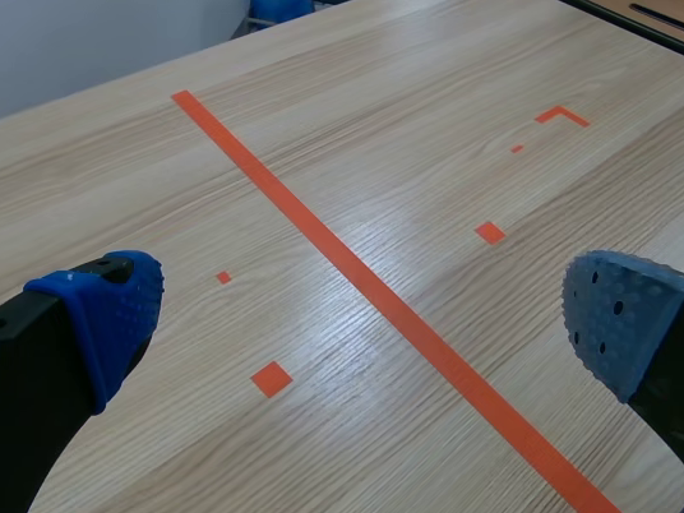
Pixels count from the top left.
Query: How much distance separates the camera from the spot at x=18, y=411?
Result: Approx. 7.3 cm.
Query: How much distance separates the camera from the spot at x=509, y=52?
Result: Approx. 60.4 cm.
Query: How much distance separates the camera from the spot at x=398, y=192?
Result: Approx. 44.0 cm.
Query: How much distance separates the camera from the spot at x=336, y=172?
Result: Approx. 45.1 cm.
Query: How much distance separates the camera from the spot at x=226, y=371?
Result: Approx. 32.5 cm.
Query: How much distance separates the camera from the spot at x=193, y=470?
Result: Approx. 28.7 cm.
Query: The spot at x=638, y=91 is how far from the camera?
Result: Approx. 56.6 cm.
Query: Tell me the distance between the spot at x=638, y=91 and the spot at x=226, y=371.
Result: Approx. 53.9 cm.
